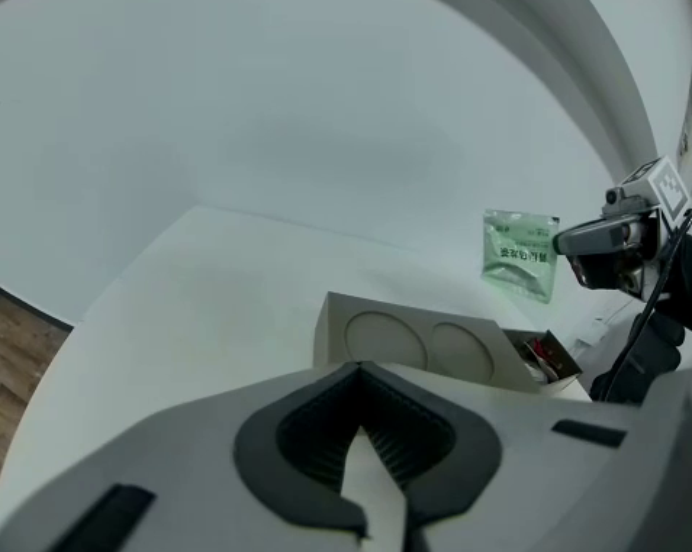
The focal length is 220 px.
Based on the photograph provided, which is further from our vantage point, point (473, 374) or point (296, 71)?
point (296, 71)

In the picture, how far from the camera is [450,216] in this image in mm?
517

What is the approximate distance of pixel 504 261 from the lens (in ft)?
0.70

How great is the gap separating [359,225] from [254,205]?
24.0 centimetres

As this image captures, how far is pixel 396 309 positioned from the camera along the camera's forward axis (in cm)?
23.4

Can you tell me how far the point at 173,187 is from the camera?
0.39m

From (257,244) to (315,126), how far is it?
24.9 cm

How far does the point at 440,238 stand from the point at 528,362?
367 millimetres

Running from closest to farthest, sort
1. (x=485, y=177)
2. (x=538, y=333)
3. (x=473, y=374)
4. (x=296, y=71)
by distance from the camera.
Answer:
(x=473, y=374) → (x=296, y=71) → (x=538, y=333) → (x=485, y=177)

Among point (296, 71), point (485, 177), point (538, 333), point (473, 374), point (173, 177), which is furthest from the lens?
point (485, 177)

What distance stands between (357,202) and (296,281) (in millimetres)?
245

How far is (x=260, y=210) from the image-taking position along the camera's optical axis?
1.480ft

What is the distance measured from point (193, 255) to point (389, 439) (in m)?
0.34

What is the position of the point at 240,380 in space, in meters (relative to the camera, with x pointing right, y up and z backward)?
(-0.101, -0.100, -0.191)

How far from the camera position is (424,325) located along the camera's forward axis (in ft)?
0.74

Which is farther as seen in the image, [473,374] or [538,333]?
[538,333]

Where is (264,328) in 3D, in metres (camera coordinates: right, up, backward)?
(-0.094, -0.061, -0.246)

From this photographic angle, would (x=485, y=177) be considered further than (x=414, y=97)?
Yes

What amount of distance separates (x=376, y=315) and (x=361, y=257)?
245mm

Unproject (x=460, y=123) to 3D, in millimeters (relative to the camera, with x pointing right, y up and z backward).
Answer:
(251, 333, -378)

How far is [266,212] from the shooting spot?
0.46 m

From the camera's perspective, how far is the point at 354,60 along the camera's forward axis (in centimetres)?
29.1

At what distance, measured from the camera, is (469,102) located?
0.35 metres
